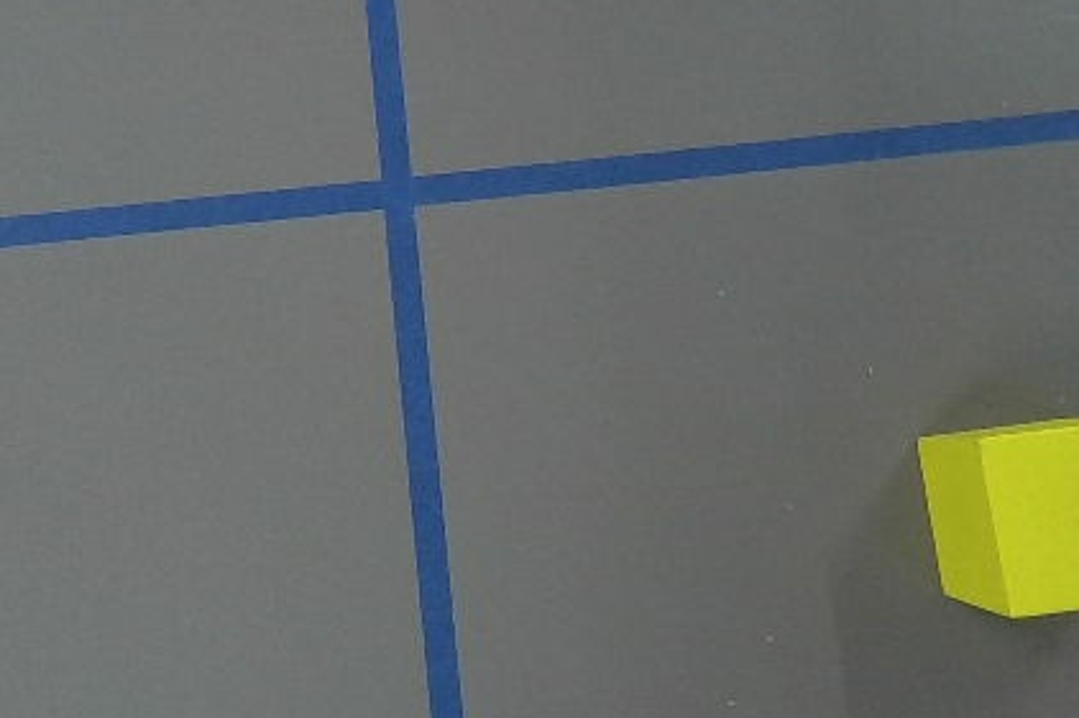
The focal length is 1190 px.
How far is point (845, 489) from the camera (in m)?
0.379
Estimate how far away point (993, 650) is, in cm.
37.2
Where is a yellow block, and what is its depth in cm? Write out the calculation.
Position in the image: (1049, 514)
Edges: (1039, 421), (1064, 609)
Apparent size = sqrt((1064 - 1039)**2 + (609 - 421)**2) = 190 px
True size ~ 5.1 cm
Distance = focal length * true size / apparent size = 1190 * 5.1 / 190 = 31.9 cm
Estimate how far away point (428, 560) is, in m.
0.376
